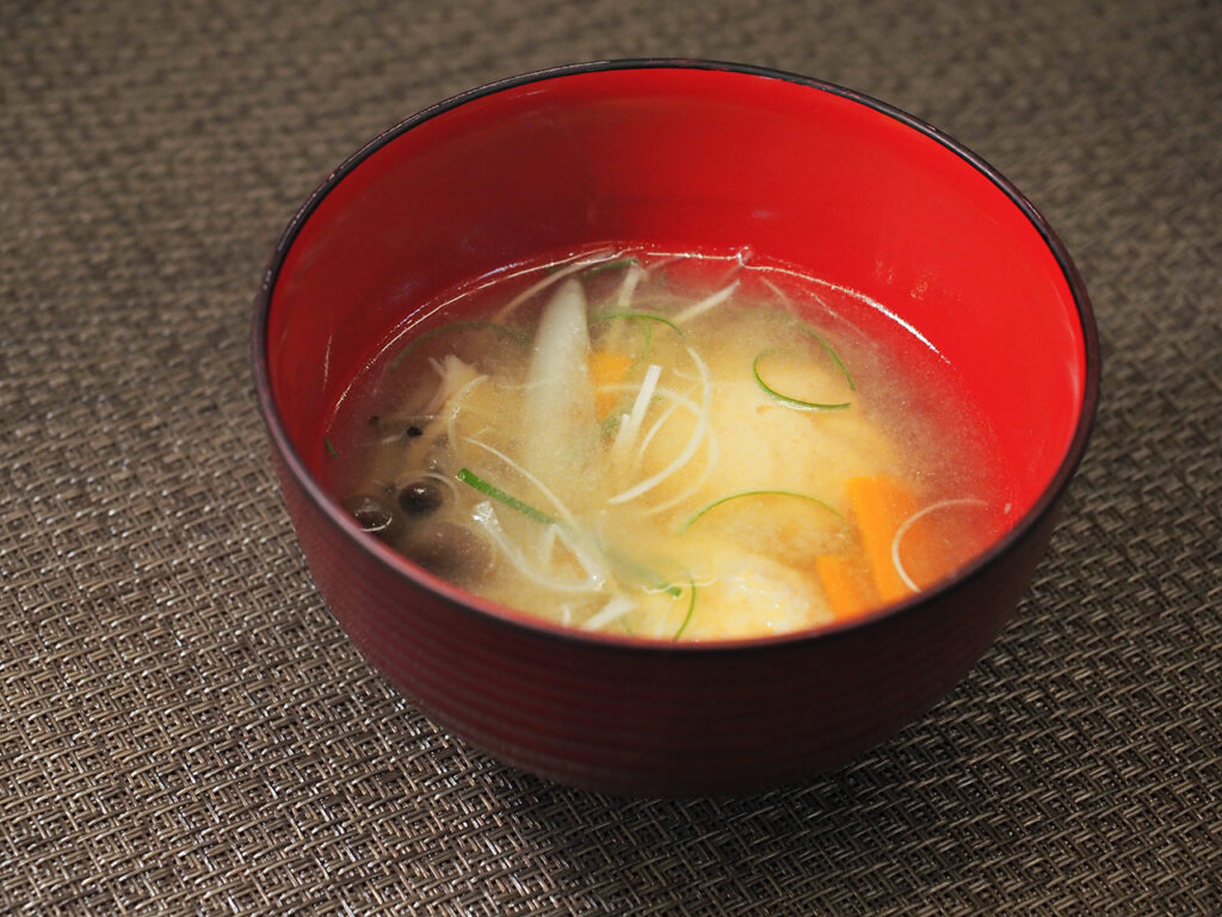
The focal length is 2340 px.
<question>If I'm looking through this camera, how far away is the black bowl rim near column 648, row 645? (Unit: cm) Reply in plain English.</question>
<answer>The camera sees the black bowl rim near column 648, row 645 at a depth of 28.8 centimetres.</answer>
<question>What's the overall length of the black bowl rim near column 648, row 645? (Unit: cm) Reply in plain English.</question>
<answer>Based on the photo, the length of the black bowl rim near column 648, row 645 is estimated at 10.9 centimetres.</answer>
